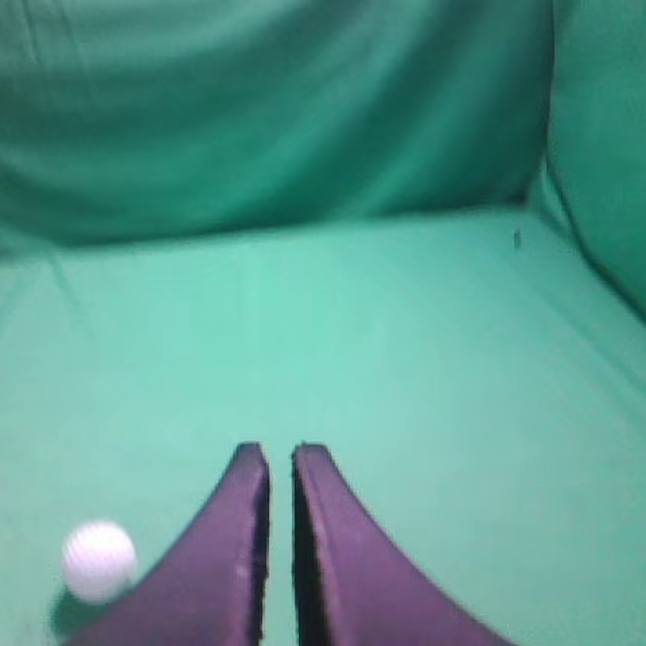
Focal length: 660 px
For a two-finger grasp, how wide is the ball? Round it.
I'd estimate 0.04 m.

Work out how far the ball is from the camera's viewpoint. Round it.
I'd say 0.36 m.

